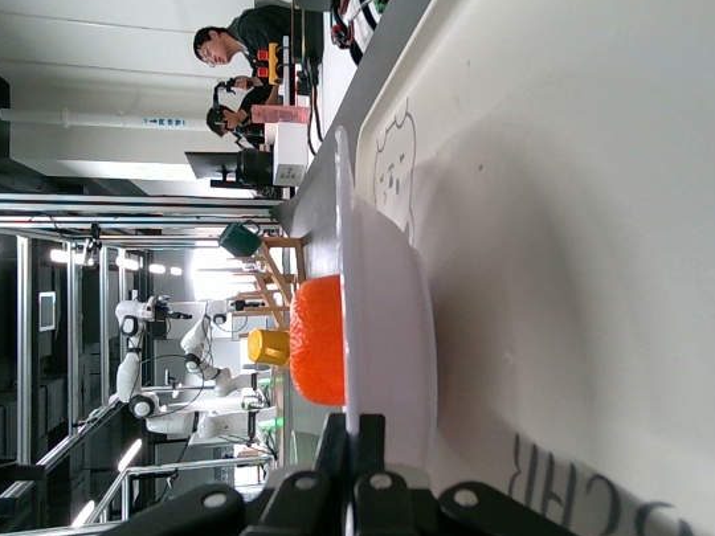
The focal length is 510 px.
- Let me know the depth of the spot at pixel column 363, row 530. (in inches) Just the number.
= 3.8
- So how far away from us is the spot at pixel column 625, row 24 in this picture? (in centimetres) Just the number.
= 12.1
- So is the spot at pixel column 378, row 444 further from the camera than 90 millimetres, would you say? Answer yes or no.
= Yes.
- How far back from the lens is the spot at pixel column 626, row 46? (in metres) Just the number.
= 0.121
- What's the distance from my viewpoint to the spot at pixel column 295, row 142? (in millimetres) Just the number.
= 1138
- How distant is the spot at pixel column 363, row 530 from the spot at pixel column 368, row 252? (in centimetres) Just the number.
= 10.3
